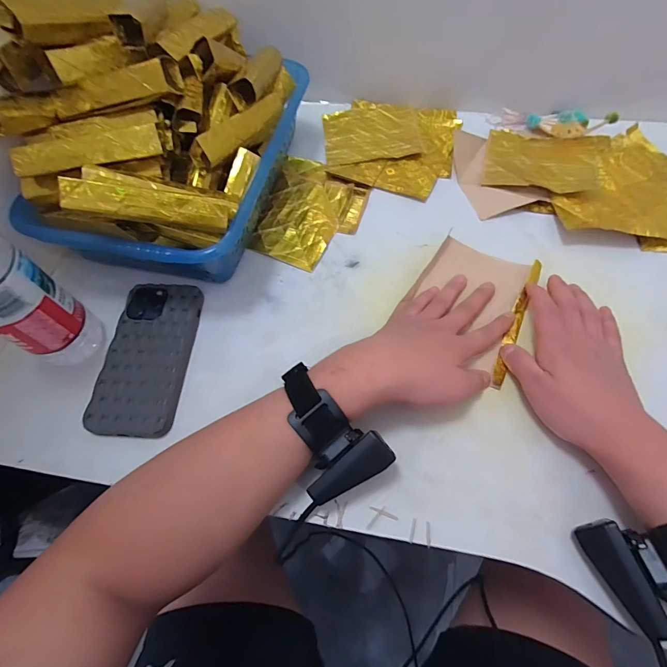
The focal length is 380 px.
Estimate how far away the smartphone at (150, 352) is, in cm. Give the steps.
Edge pixels: (162, 284), (121, 436)
Real size across the view ≈ 16.0 cm
Apparent size = √((162 − 121)² + (436 − 284)²) = 157 px
Distance = focal length × real size ÷ apparent size = 380 × 16.0 ÷ 157 = 38.7 cm
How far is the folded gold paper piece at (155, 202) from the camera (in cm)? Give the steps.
Edge pixels: (58, 193), (229, 217)
Real size across the view ≈ 15.2 cm
Apparent size = √((229 − 58)² + (217 − 193)²) = 173 px
Distance = focal length × real size ÷ apparent size = 380 × 15.2 ÷ 173 = 33.4 cm
